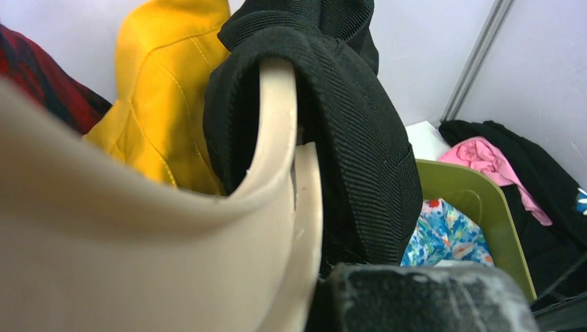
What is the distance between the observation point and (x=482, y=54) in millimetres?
754

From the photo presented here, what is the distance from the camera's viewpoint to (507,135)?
28.44 inches

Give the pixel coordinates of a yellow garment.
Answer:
(165, 90)

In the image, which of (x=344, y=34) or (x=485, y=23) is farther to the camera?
(x=485, y=23)

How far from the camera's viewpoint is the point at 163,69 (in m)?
0.216

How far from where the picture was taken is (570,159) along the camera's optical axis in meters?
0.651

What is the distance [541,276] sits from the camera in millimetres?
570

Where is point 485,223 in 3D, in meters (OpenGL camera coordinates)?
(0.339, -0.102, -0.538)

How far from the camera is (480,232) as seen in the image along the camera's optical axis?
53.5cm

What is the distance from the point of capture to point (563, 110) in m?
0.637

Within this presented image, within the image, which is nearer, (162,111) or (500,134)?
(162,111)

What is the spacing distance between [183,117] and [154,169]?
0.148 ft

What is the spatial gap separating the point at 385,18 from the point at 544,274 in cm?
59.0

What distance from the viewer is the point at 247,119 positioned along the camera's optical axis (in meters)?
0.084

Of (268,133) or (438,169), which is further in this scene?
(438,169)

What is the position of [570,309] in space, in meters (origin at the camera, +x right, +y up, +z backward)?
(0.154, -0.081, -0.168)

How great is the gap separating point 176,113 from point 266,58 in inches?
6.68

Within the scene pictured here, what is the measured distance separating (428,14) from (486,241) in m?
0.472

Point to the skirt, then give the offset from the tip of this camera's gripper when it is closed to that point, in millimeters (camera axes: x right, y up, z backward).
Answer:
(360,139), offset (20, 26, 65)
